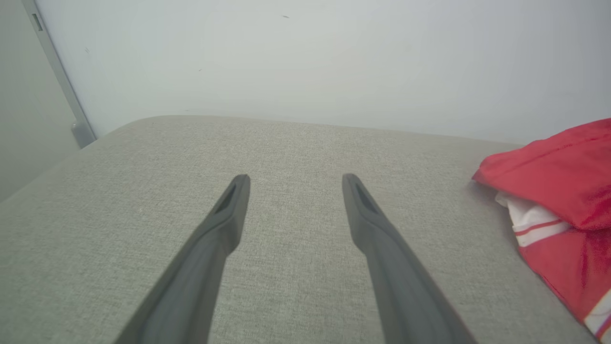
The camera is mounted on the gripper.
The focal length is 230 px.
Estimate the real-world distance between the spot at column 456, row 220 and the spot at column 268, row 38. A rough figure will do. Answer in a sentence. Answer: The straight-line distance between the spot at column 456, row 220 and the spot at column 268, row 38 is 0.49 meters.
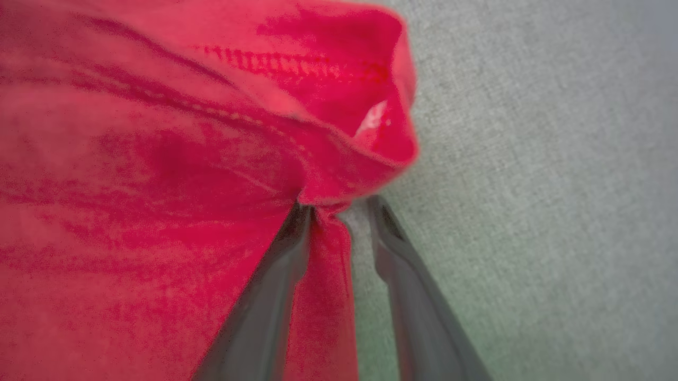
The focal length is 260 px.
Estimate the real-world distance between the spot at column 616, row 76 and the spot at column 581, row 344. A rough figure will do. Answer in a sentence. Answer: The straight-line distance between the spot at column 616, row 76 and the spot at column 581, row 344 is 0.12 meters.
